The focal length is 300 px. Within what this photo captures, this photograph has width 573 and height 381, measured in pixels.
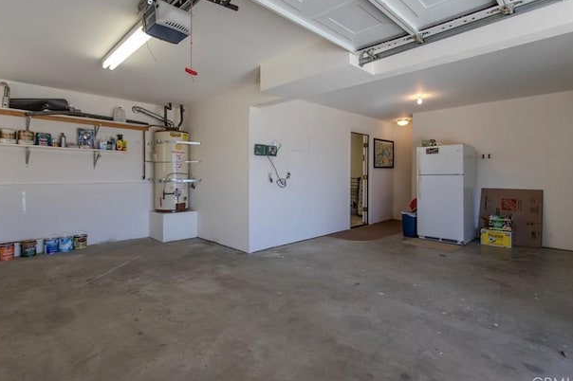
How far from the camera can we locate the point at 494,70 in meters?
3.55

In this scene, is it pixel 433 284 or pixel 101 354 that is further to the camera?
pixel 433 284

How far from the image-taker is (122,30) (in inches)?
111

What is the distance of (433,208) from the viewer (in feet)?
17.3

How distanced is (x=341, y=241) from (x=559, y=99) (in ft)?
13.5

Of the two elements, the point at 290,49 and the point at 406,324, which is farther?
the point at 290,49

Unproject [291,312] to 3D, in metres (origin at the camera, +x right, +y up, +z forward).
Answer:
(0.05, -1.07, 2.63)

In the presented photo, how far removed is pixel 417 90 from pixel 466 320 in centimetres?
328

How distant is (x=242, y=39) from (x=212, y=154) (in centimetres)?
265

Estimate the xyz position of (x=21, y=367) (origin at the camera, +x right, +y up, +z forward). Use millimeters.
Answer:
(-1658, -1107, 1911)

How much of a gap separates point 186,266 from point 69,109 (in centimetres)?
313

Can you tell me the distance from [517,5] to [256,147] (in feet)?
10.9

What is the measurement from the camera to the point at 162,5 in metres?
2.10

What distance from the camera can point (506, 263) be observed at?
3.96m

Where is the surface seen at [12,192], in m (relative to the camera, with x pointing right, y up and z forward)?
(-4.07, -0.04, 4.54)

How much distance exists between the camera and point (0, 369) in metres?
1.89

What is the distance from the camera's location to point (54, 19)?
8.72ft

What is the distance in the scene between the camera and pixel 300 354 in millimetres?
2014

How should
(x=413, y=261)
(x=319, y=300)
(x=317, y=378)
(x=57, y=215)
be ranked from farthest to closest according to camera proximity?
(x=57, y=215) → (x=413, y=261) → (x=319, y=300) → (x=317, y=378)

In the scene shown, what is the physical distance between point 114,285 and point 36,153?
2962 millimetres

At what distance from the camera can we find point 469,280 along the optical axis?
11.0 ft

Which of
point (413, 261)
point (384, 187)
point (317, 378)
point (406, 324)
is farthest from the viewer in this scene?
point (384, 187)

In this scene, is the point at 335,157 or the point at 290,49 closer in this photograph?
the point at 290,49
